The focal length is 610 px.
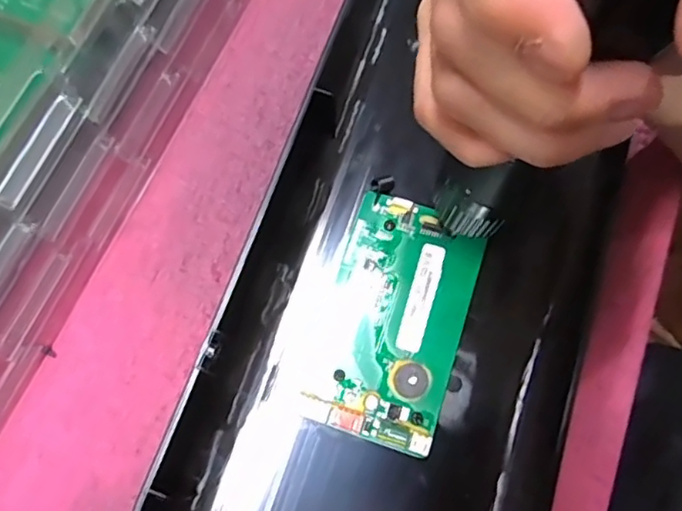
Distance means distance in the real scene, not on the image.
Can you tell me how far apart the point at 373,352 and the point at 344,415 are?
3.0cm

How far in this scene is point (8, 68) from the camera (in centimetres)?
25.7

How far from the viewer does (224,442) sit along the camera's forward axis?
0.258m

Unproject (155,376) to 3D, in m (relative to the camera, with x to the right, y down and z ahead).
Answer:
(-0.081, 0.053, 0.269)

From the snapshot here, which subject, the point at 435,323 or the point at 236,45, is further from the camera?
the point at 236,45

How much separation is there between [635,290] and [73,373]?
0.252 metres

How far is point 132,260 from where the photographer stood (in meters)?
0.285

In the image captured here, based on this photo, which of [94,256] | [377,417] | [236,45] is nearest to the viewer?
[377,417]

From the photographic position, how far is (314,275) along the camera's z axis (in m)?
0.277

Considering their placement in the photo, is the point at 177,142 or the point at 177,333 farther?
the point at 177,142

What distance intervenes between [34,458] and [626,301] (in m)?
0.265

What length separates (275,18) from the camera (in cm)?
32.7

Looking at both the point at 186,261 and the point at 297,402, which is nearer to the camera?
the point at 297,402

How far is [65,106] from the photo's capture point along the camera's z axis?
24.6cm

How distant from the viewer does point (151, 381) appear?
0.268 metres

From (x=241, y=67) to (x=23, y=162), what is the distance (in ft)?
0.408

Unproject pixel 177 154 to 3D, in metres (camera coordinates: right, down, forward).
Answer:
(-0.081, -0.050, 0.304)

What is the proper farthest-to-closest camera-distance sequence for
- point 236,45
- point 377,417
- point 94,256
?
point 236,45 > point 94,256 > point 377,417

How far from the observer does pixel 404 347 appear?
0.868 feet

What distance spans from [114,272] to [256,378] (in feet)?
0.274

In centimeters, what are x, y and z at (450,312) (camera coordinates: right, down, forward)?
(4.8, 2.5, 27.2)

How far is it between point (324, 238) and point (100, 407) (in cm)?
12.2

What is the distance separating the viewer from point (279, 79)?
317 millimetres
